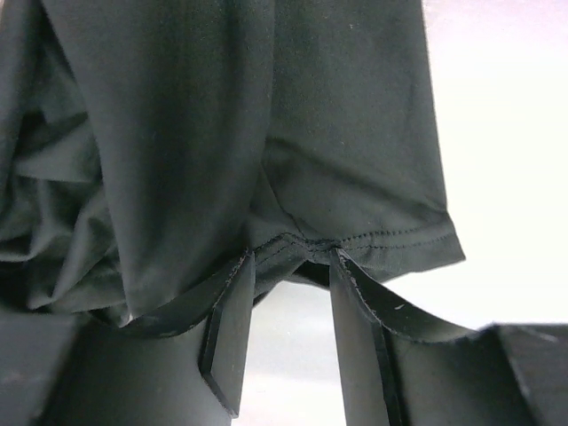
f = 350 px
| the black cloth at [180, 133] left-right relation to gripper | left |
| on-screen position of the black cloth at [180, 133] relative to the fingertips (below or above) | above |
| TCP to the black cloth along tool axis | 11 mm |
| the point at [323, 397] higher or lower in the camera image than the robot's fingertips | lower |
